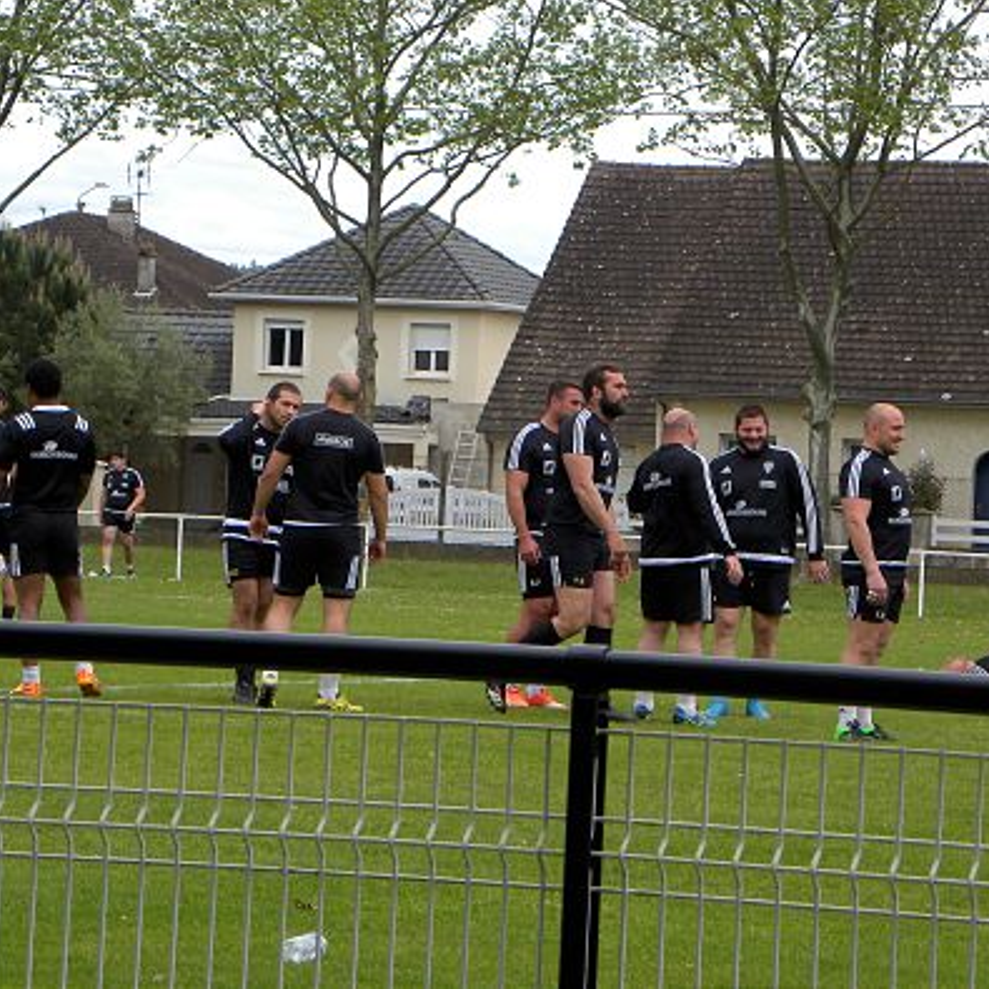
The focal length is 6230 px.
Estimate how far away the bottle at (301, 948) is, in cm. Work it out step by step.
Edge pixels: (281, 953), (327, 944)
True size across the line of sight ≈ 12.3 cm
Size in the image = √((327 - 281)² + (953 - 944)²) = 47 px
Distance from the camera = focal length · true size / size in the image = 6230 · 12.3 / 47 = 1630.4 cm
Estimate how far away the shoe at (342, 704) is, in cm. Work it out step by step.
Edge pixels: (315, 703), (363, 709)
True size across the line of sight ≈ 27.1 cm
Size in the image = √((363 - 315)² + (709 - 703)²) = 48 px
Distance from the camera = focal length · true size / size in the image = 6230 · 27.1 / 48 = 3517.4 cm
